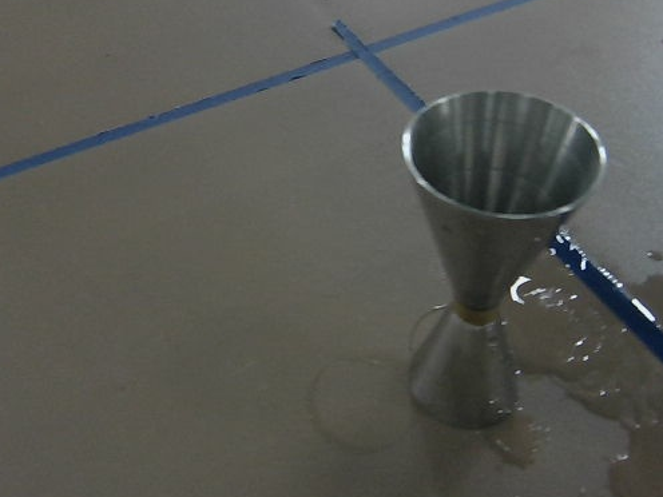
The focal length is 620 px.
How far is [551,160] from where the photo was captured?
16.4 centimetres

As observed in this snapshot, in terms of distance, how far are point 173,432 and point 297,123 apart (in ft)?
0.60

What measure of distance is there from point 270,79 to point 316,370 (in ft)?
0.65

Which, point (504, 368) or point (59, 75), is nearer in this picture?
point (504, 368)

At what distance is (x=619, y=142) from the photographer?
0.32 metres

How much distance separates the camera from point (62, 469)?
0.748ft

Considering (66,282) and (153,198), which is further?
(153,198)

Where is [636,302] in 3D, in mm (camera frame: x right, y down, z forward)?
(126, 22, 257)

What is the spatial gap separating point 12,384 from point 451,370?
175 mm

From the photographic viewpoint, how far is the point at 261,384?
0.24 meters

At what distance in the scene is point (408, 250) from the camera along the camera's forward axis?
28.2cm

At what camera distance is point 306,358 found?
0.25 metres

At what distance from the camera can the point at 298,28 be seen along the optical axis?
40.9 centimetres

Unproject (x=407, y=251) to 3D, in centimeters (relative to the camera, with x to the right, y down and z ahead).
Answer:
(3.4, 0.2, 28.2)

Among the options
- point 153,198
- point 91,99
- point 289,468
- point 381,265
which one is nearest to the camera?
point 289,468

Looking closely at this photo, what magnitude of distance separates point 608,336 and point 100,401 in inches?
7.97

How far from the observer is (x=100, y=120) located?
35.8 centimetres

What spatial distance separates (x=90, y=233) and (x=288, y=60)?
16.4 centimetres

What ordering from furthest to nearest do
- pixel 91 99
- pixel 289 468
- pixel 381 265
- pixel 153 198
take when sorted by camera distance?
pixel 91 99
pixel 153 198
pixel 381 265
pixel 289 468

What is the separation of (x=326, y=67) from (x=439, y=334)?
0.21m

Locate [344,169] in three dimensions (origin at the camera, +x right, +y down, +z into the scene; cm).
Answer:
(0.7, -4.1, 32.0)

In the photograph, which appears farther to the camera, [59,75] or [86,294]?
[59,75]

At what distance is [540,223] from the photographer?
0.15 m
